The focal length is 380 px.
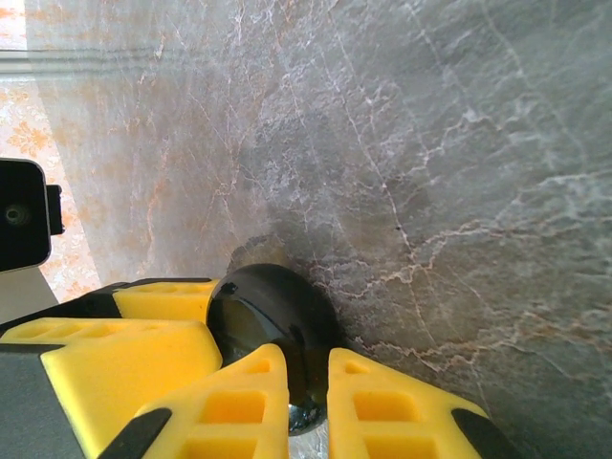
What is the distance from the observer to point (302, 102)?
89mm

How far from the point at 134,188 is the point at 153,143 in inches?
2.81

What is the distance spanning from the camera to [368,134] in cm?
7.6

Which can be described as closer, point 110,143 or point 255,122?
point 255,122

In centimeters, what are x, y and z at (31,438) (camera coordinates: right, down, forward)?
(-6.9, 5.3, 9.2)

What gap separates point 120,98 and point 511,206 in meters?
0.226

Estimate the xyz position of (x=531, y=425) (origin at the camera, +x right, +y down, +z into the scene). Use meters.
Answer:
(0.038, 0.034, 0.064)

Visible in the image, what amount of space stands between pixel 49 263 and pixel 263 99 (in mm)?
709

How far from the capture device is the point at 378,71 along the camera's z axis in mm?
70

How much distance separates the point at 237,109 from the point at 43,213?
0.320 feet

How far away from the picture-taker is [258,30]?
95 mm

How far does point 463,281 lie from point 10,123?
776 mm

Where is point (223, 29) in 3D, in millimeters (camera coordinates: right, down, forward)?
(-25, -58, 108)

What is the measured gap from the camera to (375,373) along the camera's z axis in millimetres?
76

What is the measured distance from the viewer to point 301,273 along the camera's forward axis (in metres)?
0.110

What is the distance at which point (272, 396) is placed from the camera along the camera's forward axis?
0.221 ft

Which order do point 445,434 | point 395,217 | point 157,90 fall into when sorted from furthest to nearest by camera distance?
1. point 157,90
2. point 395,217
3. point 445,434

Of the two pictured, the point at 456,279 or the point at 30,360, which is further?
the point at 30,360

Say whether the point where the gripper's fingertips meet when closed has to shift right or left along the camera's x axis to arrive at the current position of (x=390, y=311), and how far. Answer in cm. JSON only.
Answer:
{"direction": "right", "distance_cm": 1.8}

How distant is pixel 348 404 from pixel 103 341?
0.216 feet

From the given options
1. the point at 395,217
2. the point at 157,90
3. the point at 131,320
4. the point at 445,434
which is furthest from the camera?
the point at 157,90

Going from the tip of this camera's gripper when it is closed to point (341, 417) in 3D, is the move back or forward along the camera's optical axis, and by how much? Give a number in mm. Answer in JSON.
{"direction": "back", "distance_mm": 33}

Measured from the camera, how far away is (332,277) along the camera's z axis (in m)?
0.098

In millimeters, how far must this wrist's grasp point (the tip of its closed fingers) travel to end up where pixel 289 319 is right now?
13

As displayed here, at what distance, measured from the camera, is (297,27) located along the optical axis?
0.274 ft

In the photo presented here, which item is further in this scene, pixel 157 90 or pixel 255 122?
pixel 157 90

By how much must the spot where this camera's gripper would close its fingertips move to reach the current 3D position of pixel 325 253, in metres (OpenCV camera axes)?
(0.004, -0.028, 0.005)
